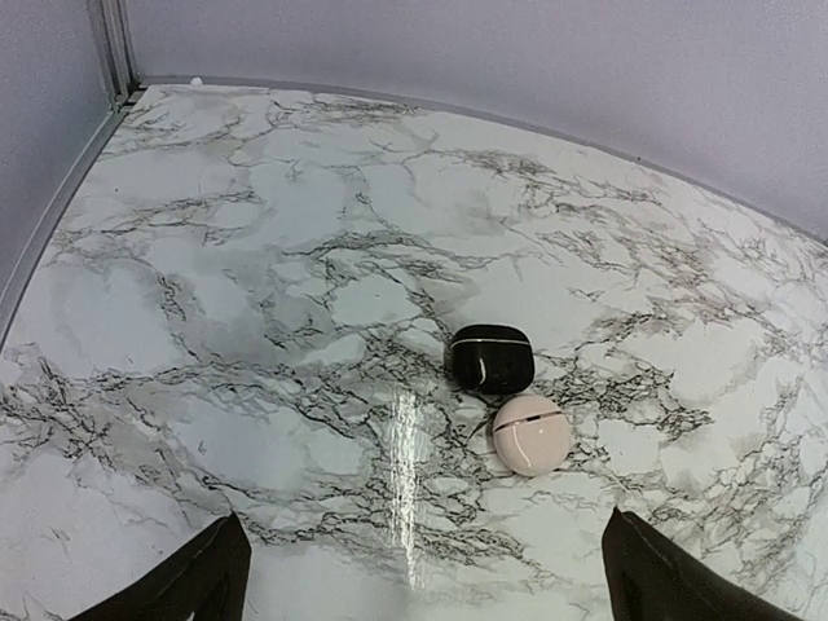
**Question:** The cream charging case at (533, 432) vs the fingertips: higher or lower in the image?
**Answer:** Higher

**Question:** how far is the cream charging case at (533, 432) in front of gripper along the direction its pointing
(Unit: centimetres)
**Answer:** 13.2 cm

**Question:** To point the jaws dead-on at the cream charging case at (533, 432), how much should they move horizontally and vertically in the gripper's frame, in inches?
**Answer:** Right: 2.5 in and down: 2.9 in

